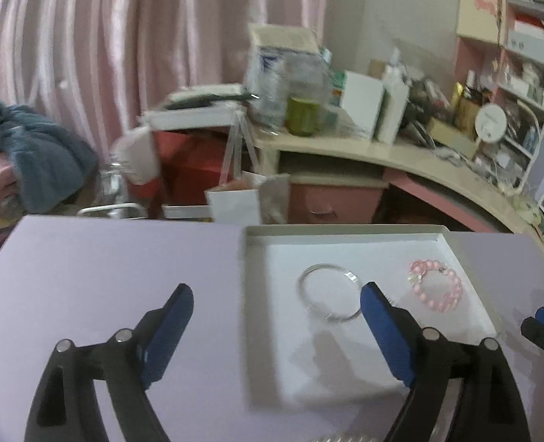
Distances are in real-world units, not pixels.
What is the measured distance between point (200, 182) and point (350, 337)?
48.3 cm

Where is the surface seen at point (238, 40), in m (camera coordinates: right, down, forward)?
(-0.122, -0.628, 0.649)

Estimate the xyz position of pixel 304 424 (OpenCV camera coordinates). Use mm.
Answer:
(24, 159, 134)

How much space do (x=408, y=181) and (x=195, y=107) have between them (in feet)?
1.952

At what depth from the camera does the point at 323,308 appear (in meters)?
0.219

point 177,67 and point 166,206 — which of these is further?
point 177,67

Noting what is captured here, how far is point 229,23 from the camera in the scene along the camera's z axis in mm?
603

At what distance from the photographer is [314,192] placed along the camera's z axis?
2.126 feet

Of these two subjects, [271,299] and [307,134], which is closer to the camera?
[271,299]

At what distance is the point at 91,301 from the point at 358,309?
286 millimetres

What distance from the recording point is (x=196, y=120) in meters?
0.447

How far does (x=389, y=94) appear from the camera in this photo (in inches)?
21.89

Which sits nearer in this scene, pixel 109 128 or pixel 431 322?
pixel 431 322

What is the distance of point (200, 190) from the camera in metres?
0.569

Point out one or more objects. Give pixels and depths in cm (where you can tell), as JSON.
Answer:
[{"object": "shallow white tray", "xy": [340, 232], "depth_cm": 28.1}, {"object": "pink bead bracelet", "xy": [436, 289]}, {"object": "thin silver bangle", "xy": [328, 298]}]

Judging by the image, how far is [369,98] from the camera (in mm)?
549

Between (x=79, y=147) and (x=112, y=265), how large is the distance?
84.4 centimetres

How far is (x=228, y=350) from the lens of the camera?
182 mm
